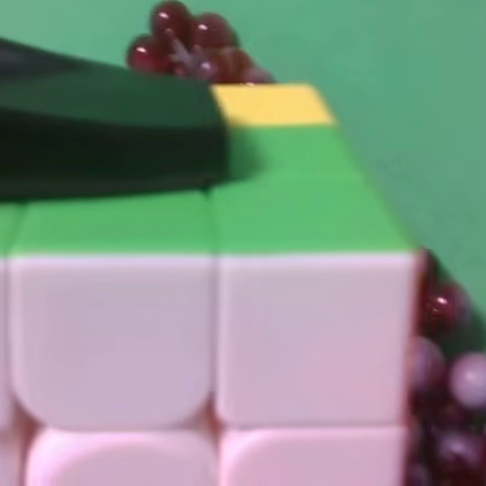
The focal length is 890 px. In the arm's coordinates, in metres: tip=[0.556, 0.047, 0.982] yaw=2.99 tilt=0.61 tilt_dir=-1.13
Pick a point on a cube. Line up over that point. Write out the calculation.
Cube: at (113, 347)
Where the gripper would land: (225, 365)
Offset right in the picture ≈ 0.002 m
Offset up in the picture ≈ 0.007 m
Picture right, in the arm's axes = (cos(yaw), sin(yaw)) = (cos(2.99), sin(2.99)) = (-0.989, 0.151)
Picture up, in the arm's axes = (-sin(yaw), cos(yaw)) = (-0.151, -0.989)
Move = offset right × picture right + offset up × picture up = 0.002 × (-0.989, 0.151) + 0.007 × (-0.151, -0.989) = (-0.003, -0.007) m
Goal = tip + move = (0.556, 0.047) + (-0.003, -0.007) = (0.553, 0.040) m
Length of the move = √((-0.003)² + (-0.007)²) = 0.008 m
Lined up before moving (within 0.02 m)? 0.008 < 0.02, so yes
